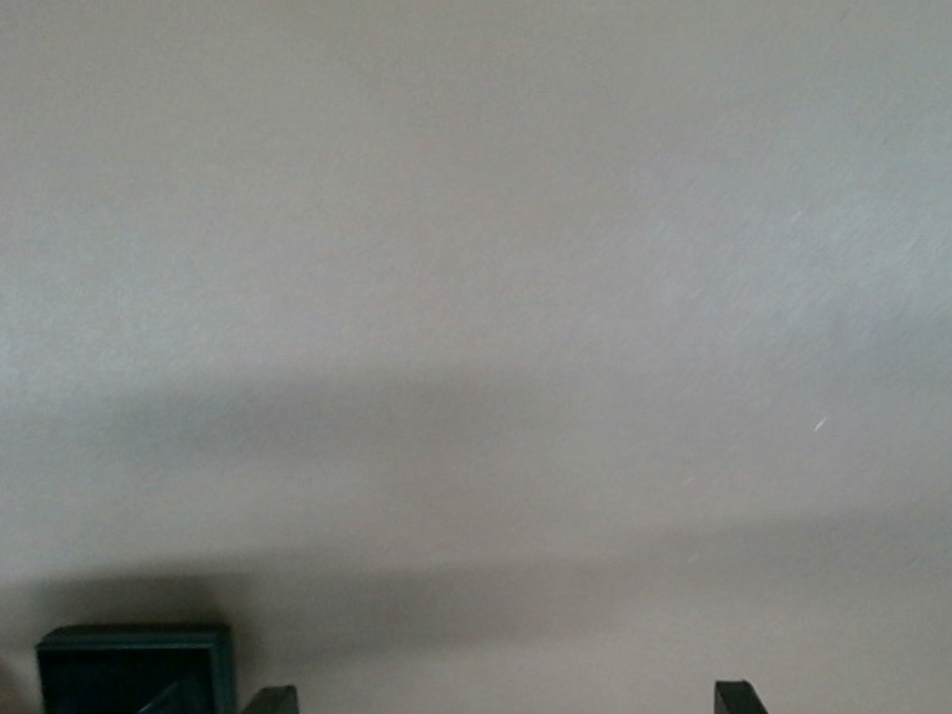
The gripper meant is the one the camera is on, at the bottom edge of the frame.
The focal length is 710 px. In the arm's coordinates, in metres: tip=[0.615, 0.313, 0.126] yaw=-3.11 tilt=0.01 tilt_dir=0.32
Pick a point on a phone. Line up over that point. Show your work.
Phone: pixel (137, 700)
Going straight down, the gripper lands at: (529, 549)
Gap right in the picture ≈ -0.158 m
Gap up in the picture ≈ -0.055 m
Picture right, in the arm's axes = (cos(yaw), sin(yaw)) = (cos(-3.11), sin(-3.11)) = (-1.000, -0.032)
Picture up, in the arm's axes = (-sin(yaw), cos(yaw)) = (0.032, -1.000)
Move = gap right · picture right + gap up · picture up = -0.158 · (-1.000, -0.032) + (-0.055) · (0.032, -1.000) = (0.156, 0.060) m
Goal = tip + move = (0.615, 0.313) + (0.156, 0.060) = (0.771, 0.373) m
Distance to move = √(0.156² + 0.060²) = 0.167 m
Lined up already (within 0.02 m)? 0.167 ≥ 0.02, so no
